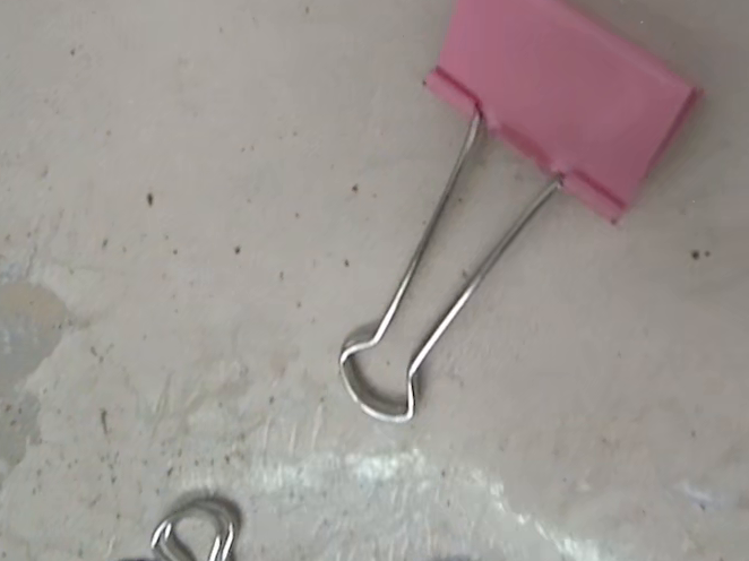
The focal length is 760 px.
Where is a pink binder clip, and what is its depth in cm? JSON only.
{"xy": [547, 80], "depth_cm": 15.2}
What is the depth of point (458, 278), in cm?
17.4
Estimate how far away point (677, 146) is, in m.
0.16
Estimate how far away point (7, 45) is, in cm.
21.5
